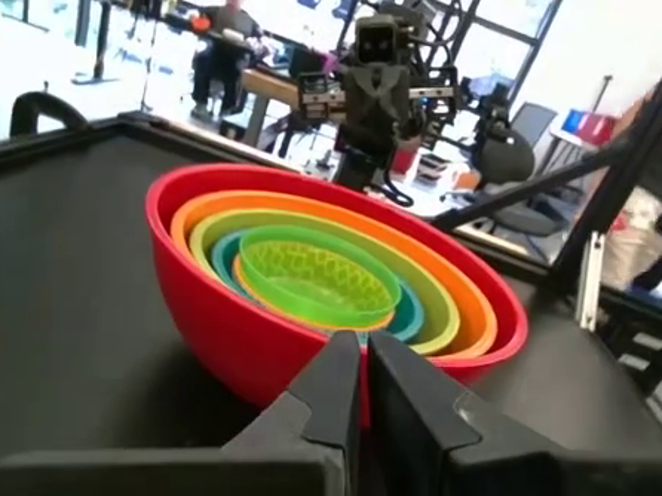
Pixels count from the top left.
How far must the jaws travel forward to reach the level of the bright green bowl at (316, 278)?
27.3 centimeters in the pointing direction.

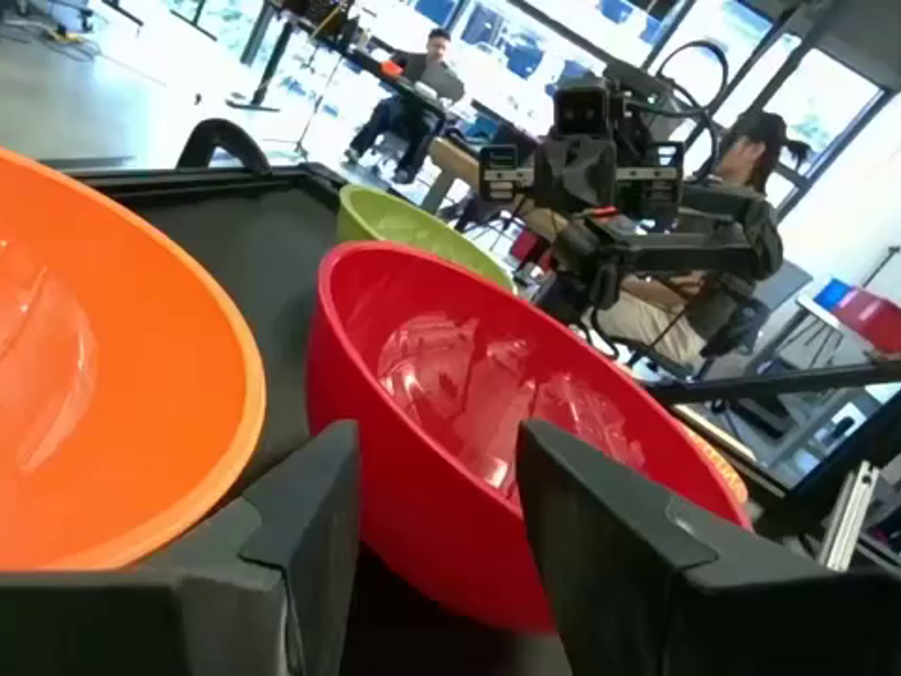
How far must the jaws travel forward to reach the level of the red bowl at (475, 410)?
27.7 centimeters in the pointing direction.

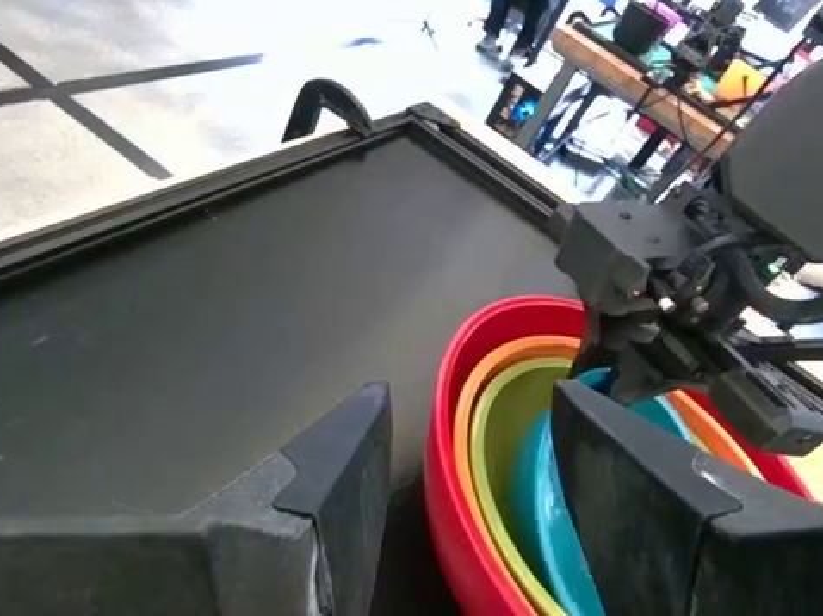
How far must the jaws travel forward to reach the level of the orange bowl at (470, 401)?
17.7 centimeters in the pointing direction.

